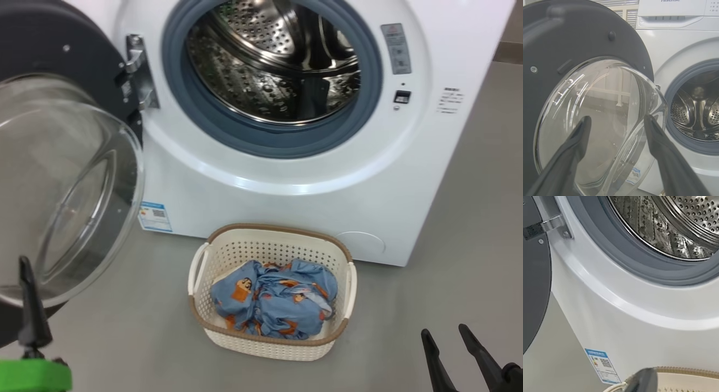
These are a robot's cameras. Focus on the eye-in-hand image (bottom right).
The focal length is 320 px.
From the viewpoint of this photo, pixel (683, 349) is 21.8 inches away.
From the viewpoint of this photo, pixel (669, 334) is 21.8 inches away.
From the viewpoint of this photo, pixel (566, 278) is 25.0 inches away.
